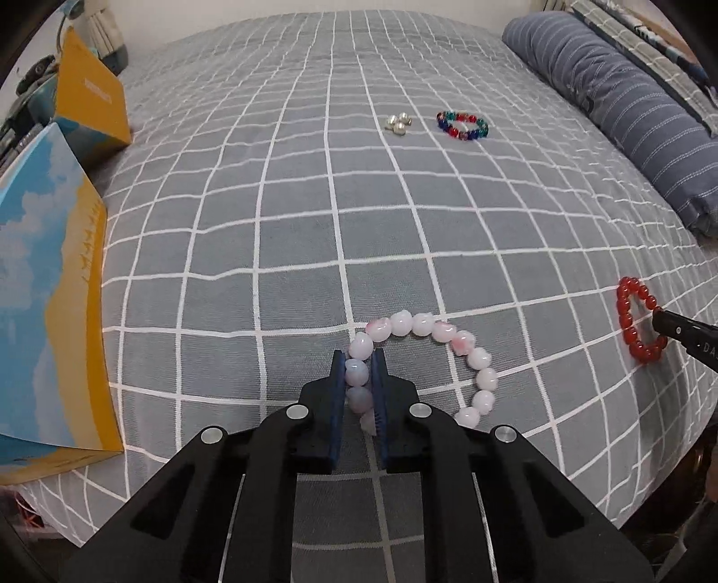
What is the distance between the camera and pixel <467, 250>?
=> approx. 0.160 meters
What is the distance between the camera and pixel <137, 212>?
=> approx. 0.171 meters
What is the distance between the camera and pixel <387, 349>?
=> approx. 0.134 meters
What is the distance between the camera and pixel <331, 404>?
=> approx. 0.082 meters
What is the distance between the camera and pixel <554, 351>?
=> approx. 0.133 meters
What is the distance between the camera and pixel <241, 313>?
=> approx. 0.141 meters
